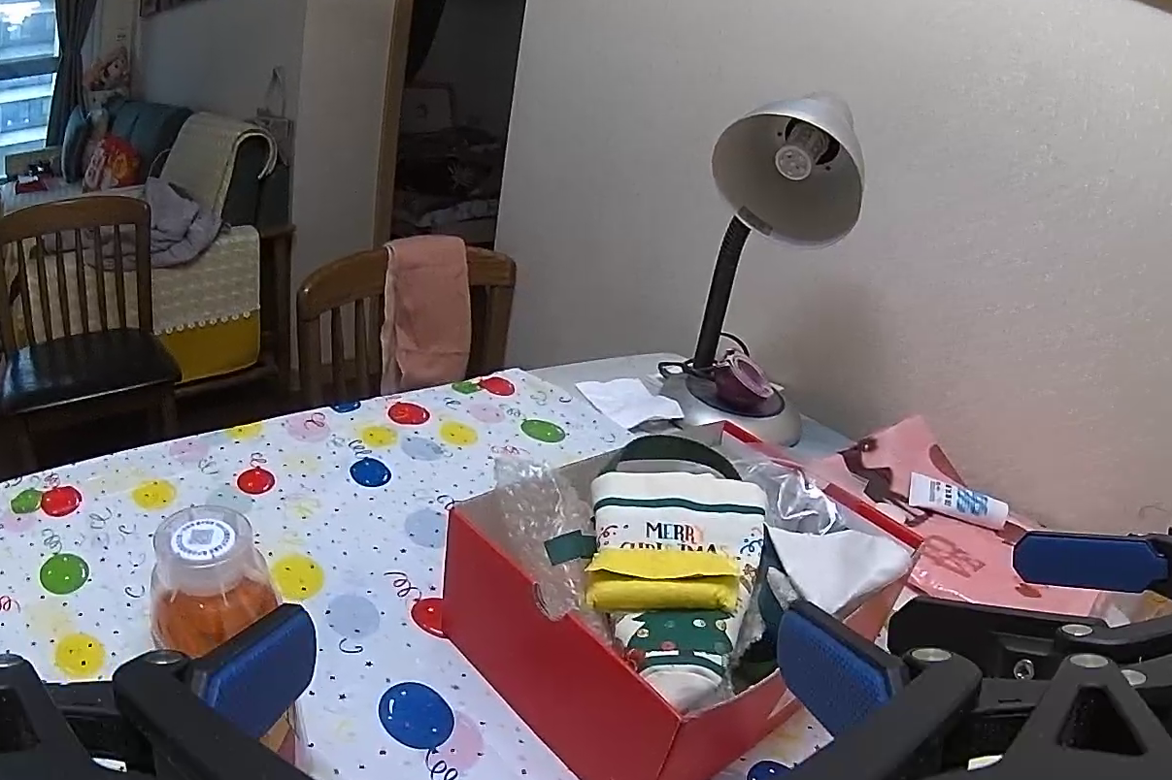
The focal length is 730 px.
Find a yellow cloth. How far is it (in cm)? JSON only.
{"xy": [622, 576], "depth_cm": 40.3}
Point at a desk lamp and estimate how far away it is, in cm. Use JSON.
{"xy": [789, 164], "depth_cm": 58.4}
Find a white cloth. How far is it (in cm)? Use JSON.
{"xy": [622, 401], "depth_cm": 83.3}
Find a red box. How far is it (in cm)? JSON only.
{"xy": [574, 690], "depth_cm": 37.6}
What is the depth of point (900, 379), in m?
0.825
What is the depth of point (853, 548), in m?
0.457
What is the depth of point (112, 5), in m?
3.174
